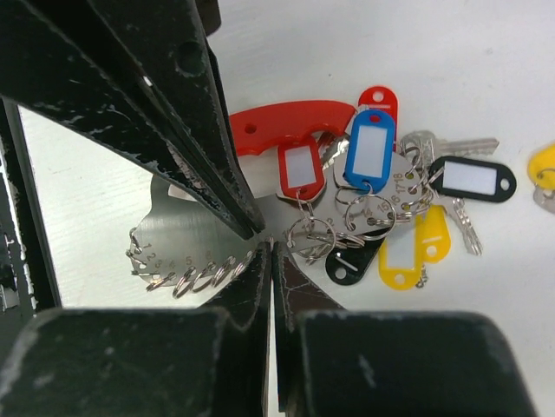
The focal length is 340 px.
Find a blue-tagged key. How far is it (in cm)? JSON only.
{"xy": [373, 136], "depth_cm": 17.1}
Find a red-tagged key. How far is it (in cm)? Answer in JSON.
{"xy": [301, 174], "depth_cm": 17.3}
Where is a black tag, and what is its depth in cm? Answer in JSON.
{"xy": [466, 178], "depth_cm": 18.2}
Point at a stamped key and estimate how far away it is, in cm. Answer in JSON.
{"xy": [453, 206], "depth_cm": 18.4}
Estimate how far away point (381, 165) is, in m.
0.166
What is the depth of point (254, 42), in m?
0.201
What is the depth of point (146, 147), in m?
0.095
